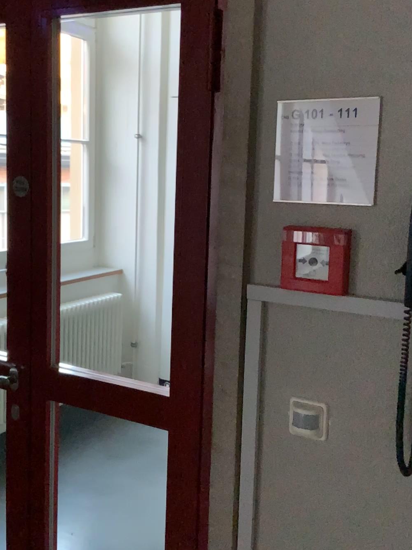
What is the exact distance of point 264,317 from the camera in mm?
1482

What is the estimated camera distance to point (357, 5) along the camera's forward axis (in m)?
1.28

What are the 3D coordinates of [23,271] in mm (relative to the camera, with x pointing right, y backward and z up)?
(-519, -1864, 10)

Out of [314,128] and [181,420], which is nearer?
[314,128]

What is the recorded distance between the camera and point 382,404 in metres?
1.37

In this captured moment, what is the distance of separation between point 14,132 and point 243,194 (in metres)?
0.74

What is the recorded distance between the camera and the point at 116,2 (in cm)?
157

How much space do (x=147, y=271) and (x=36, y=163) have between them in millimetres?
3090

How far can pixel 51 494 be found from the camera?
193 centimetres

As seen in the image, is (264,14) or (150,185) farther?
(150,185)

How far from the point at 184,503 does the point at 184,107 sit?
38.8 inches

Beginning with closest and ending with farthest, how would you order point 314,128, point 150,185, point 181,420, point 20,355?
point 314,128 < point 181,420 < point 20,355 < point 150,185

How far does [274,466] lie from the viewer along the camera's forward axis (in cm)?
151

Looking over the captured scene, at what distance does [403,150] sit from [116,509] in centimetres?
251

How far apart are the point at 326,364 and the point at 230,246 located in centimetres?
32

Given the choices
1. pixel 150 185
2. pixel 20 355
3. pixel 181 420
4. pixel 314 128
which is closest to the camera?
pixel 314 128

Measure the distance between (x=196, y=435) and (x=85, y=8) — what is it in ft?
3.59

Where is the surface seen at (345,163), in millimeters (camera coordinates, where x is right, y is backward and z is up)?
(281, -1335, 226)

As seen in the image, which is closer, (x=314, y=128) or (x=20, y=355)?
(x=314, y=128)

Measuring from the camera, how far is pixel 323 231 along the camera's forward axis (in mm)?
1362

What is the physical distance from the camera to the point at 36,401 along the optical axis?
1.88 metres

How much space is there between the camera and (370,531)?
4.64 feet

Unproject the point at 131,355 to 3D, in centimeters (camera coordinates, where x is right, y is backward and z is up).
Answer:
(-55, -490, -59)
